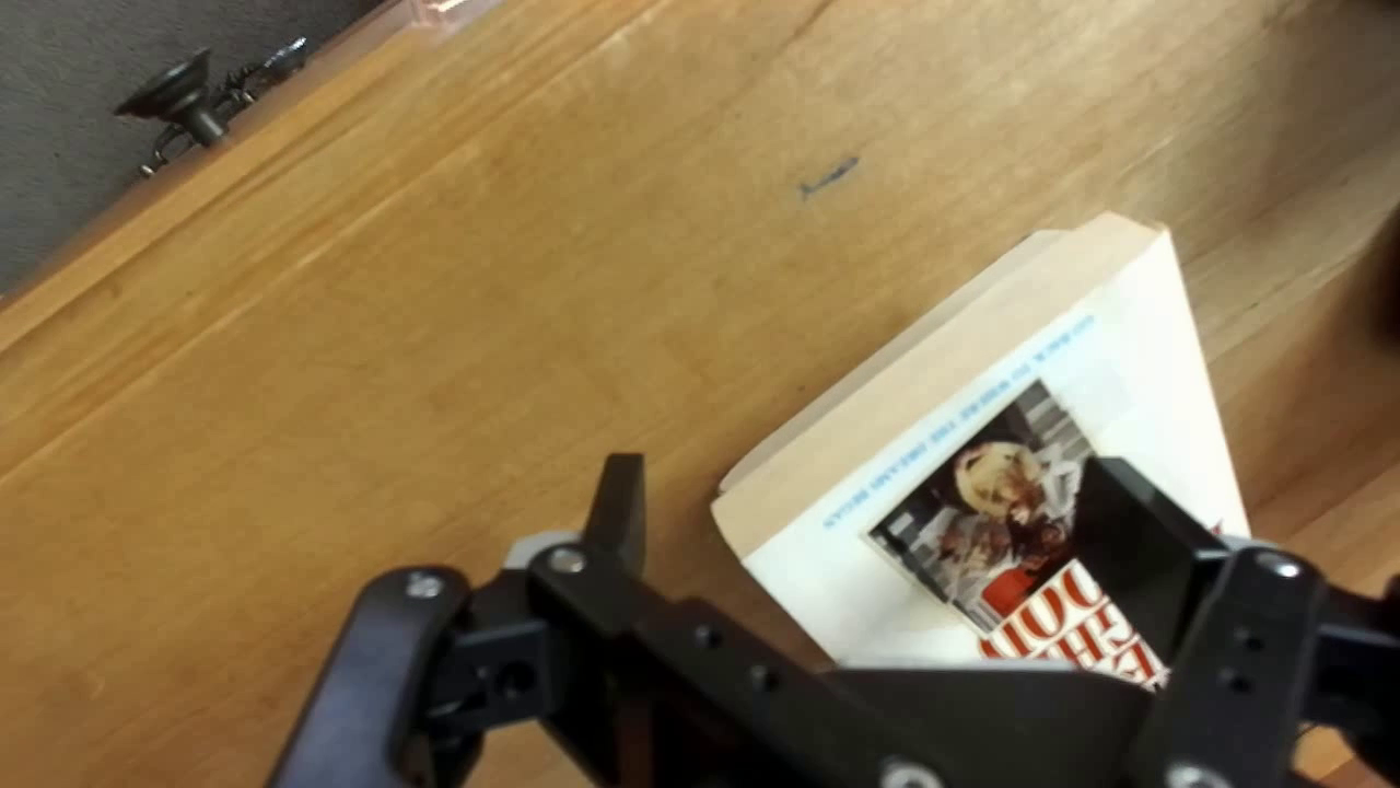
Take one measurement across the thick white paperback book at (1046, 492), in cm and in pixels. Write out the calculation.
Physical size ≈ 10.3 cm
Opposite edges: (834, 659), (1205, 368)
Apparent size = sqrt((1205 - 834)^2 + (659 - 368)^2) = 472 px
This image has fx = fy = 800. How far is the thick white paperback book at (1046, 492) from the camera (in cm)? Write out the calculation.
Depth = focal length * physical size / apparent size = 800 * 10.3 / 472 = 17.5 cm
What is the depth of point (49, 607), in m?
0.167
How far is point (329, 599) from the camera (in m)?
0.188
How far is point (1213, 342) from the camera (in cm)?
24.4
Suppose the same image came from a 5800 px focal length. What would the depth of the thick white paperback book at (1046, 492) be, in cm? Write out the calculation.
Depth = focal length * physical size / apparent size = 5800 * 10.3 / 472 = 126.6 cm
